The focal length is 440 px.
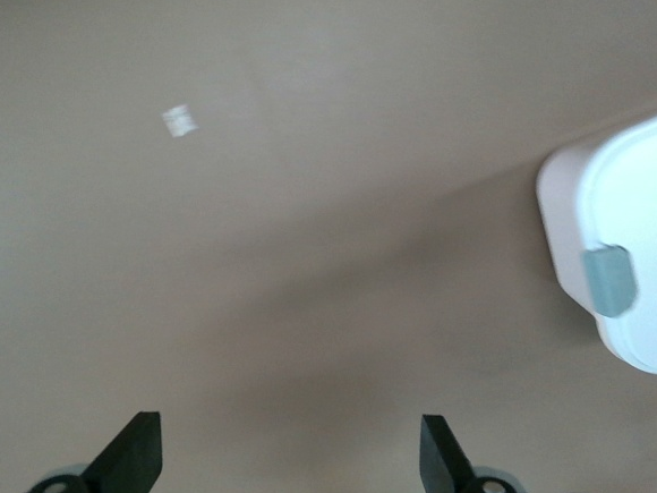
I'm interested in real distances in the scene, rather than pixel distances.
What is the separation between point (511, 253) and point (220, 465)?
48.4cm

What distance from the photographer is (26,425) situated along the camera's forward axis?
1.891 ft

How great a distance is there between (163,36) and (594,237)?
46.3 centimetres

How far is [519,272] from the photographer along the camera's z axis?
21.23 inches

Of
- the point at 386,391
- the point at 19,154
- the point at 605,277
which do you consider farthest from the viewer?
the point at 386,391

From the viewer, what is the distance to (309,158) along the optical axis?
49.5cm

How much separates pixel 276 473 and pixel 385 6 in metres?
0.604

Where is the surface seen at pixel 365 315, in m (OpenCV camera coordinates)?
(0.046, 0.087, 0.548)

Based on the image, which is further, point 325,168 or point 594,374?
point 594,374

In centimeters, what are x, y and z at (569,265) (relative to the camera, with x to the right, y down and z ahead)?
(25.7, 2.1, 47.1)

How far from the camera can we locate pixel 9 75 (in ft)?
1.521

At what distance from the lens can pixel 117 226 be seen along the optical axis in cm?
50.9

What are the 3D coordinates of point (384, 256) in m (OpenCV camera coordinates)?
(0.067, 0.013, 0.528)

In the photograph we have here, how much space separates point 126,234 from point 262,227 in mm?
161

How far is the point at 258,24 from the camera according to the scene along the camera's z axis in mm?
457

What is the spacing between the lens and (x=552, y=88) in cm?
48.3

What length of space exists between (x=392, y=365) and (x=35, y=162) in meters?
0.489

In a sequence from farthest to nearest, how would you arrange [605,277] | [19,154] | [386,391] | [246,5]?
[386,391]
[19,154]
[246,5]
[605,277]

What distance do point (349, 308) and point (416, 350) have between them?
0.345 feet

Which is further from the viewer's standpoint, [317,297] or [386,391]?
[386,391]

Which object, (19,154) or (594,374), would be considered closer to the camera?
(19,154)

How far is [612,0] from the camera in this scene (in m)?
0.463

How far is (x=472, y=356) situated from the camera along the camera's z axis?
22.44 inches
